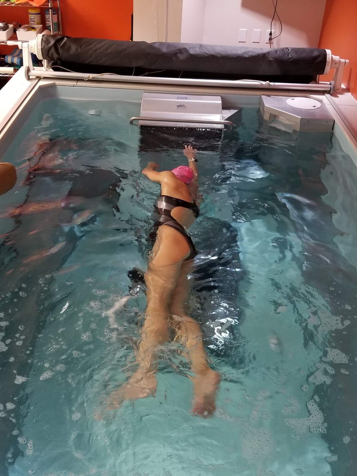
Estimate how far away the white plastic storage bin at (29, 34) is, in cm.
414.5
